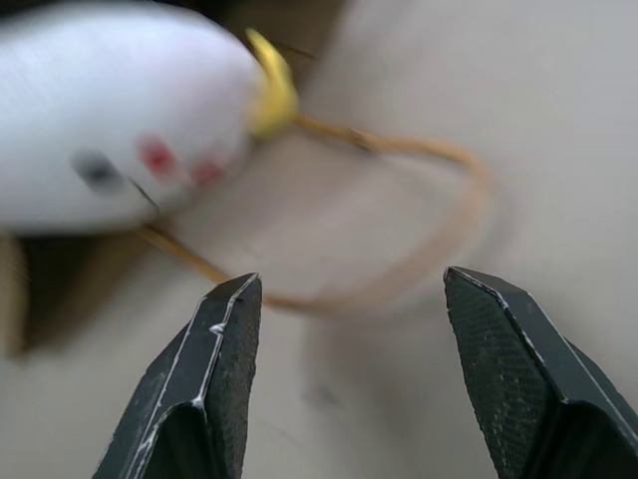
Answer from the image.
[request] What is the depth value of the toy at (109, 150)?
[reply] roughly 12.2cm
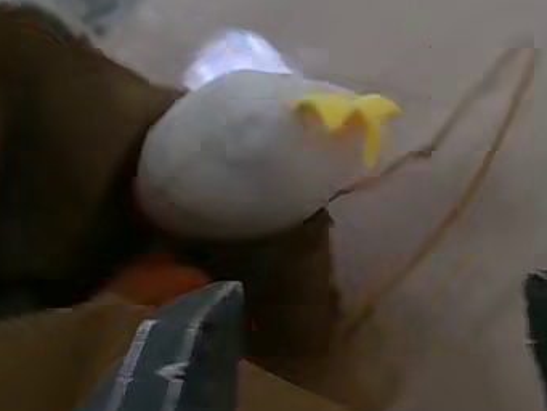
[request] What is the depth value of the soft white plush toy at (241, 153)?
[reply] roughly 18.0cm
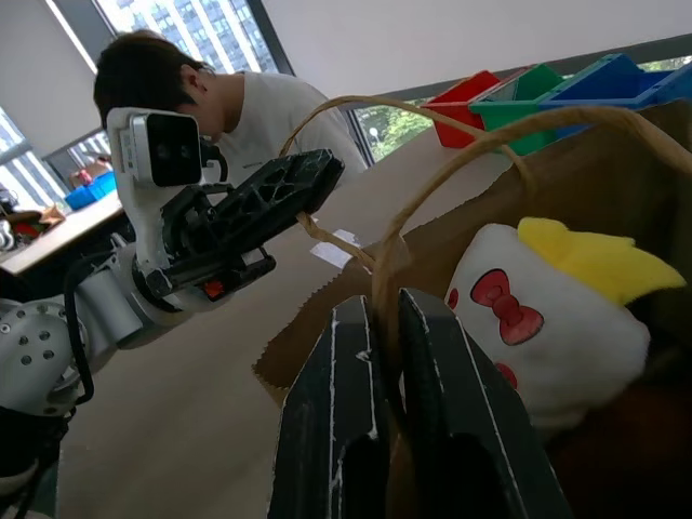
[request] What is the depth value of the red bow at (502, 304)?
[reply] roughly 18.3cm
